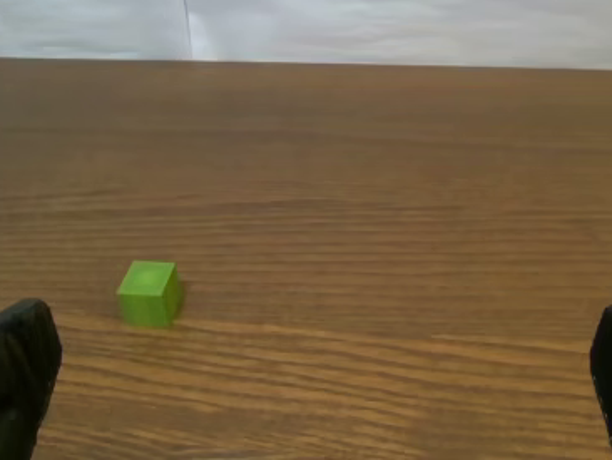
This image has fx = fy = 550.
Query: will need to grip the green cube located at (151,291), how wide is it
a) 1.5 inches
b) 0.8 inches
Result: a) 1.5 inches
